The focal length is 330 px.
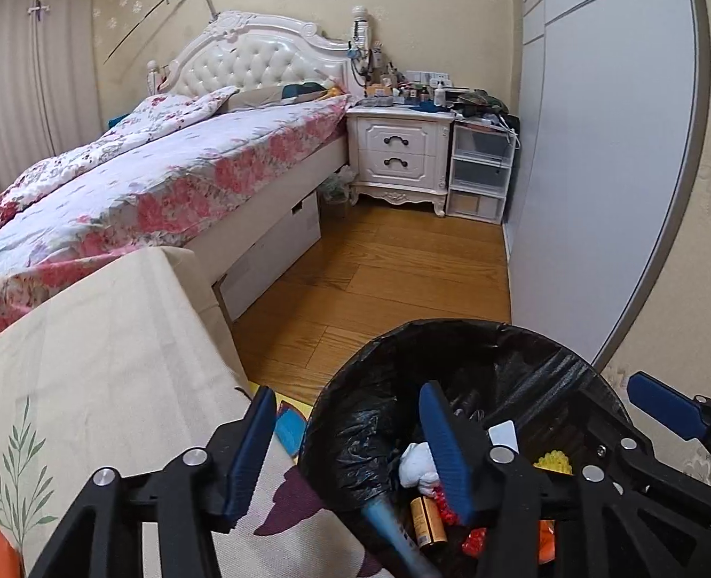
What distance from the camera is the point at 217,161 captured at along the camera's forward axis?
795mm

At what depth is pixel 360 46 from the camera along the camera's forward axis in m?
1.546

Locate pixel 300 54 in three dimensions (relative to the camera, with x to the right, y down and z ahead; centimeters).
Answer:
(-33.1, -149.4, 166.4)

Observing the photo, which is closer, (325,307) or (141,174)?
(141,174)

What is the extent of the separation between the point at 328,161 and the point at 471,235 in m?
0.792

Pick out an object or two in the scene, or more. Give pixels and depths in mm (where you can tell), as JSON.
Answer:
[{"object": "cloth-covered table", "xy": [92, 359], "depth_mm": 179}, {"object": "floral cover", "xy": [156, 177], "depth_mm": 641}, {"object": "gold tube", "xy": [426, 519], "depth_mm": 216}, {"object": "blue packet", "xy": [396, 540]}, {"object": "black liner", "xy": [455, 337], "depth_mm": 295}, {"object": "grey wardrobe door", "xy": [594, 166], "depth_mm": 488}]

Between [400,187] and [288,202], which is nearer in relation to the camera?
[288,202]

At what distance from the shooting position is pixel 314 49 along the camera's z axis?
5.361 ft

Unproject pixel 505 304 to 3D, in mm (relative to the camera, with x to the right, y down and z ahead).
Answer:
(577, 54, 1165)

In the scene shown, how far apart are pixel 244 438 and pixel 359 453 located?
0.182 meters

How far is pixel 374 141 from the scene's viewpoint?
1.567 m

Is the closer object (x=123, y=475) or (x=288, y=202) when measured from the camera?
(x=123, y=475)

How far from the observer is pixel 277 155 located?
106.3 cm

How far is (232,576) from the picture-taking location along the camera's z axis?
0.087 metres

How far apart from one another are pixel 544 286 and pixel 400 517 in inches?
29.61

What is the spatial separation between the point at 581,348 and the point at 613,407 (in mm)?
315

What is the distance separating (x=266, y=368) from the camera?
968mm

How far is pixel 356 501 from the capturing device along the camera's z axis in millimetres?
209
